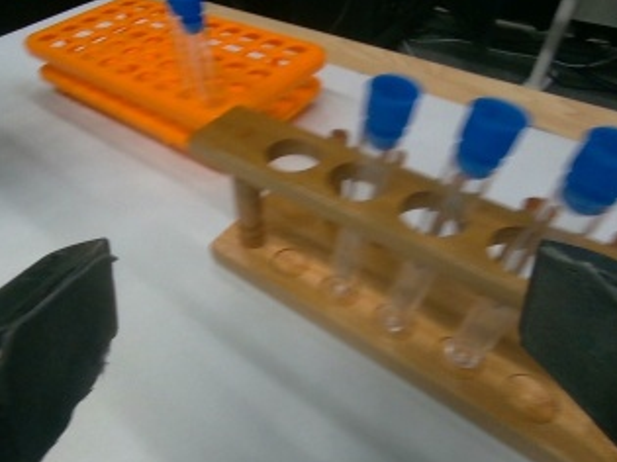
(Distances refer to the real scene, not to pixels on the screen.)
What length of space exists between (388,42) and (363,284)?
1.790 m

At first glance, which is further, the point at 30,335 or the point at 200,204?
the point at 200,204

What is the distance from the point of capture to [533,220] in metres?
0.138

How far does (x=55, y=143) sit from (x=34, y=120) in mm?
50

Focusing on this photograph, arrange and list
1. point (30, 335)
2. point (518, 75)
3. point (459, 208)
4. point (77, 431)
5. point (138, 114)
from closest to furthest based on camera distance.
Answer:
1. point (30, 335)
2. point (459, 208)
3. point (77, 431)
4. point (138, 114)
5. point (518, 75)

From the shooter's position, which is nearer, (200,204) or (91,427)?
(91,427)

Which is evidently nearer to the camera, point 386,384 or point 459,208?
point 459,208

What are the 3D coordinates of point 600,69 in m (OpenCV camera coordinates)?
(1.089, -0.606, 1.682)

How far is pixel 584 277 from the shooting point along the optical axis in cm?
7.6

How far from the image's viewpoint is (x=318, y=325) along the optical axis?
21.3 cm

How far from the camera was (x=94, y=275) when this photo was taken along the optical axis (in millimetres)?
75

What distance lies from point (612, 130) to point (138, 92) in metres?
0.273

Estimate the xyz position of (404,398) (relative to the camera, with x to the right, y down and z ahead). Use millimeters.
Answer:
(42, 74, 191)

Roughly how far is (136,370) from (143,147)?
18.5cm

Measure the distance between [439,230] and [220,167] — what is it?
90 mm

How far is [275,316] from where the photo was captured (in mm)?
219

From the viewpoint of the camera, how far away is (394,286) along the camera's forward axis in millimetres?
182

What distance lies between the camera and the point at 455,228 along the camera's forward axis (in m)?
0.143

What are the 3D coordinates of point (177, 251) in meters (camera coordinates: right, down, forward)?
(-0.078, 0.012, 0.249)

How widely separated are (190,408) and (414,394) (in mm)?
100

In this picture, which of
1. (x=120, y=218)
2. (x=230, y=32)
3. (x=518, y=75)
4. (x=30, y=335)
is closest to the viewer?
(x=30, y=335)

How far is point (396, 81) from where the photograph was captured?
133 mm

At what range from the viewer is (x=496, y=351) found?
19.1 cm
